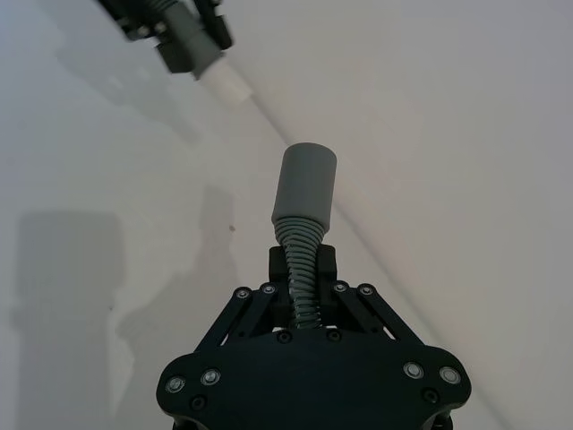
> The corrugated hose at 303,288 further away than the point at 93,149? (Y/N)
N.
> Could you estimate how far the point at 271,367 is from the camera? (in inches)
4.2 in.
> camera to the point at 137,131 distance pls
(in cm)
27.1 cm.
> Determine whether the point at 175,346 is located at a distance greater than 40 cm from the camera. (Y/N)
N.
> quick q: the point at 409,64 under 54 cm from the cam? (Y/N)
Y.
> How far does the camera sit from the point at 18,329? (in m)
0.171 m.
